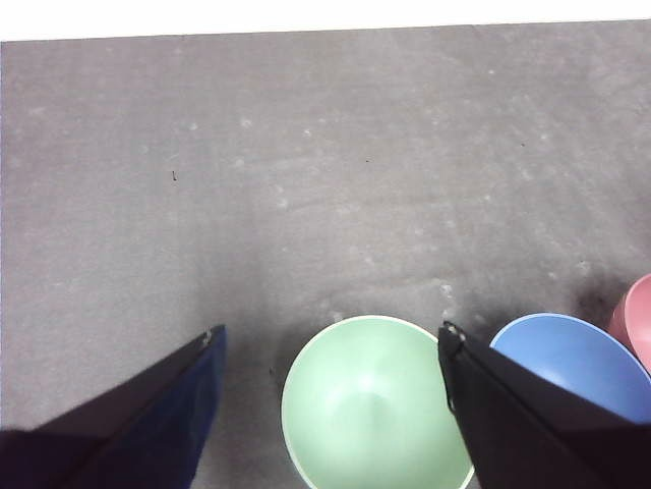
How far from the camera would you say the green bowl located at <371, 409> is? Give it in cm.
about 40.8 centimeters
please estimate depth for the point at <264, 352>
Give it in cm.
about 43.9 centimeters
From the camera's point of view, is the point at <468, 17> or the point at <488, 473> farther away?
the point at <468, 17>
